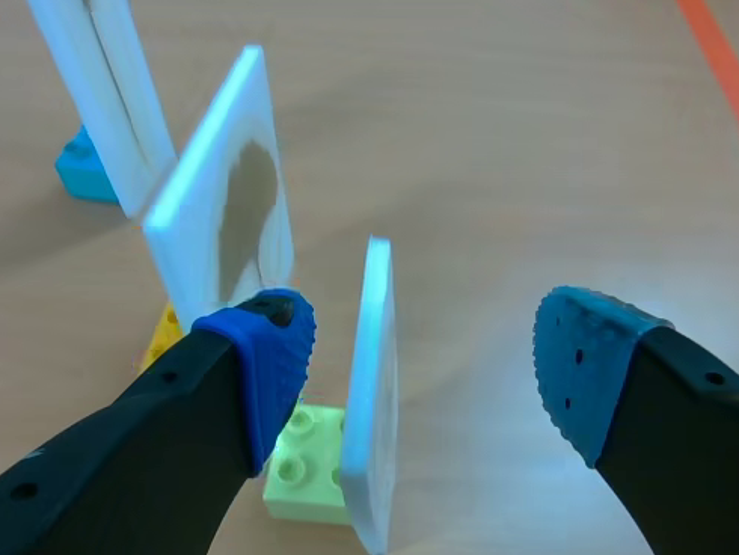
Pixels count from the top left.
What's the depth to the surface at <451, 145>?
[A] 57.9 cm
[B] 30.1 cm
B
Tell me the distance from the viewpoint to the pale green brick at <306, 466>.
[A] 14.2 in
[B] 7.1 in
B
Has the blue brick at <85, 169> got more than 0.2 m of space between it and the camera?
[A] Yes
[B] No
A
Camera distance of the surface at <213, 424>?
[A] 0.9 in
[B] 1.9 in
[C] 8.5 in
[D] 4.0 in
D
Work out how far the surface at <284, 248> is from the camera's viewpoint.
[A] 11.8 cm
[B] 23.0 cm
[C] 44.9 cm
B
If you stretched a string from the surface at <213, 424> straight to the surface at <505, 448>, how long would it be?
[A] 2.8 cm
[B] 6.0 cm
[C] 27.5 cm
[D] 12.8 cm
D
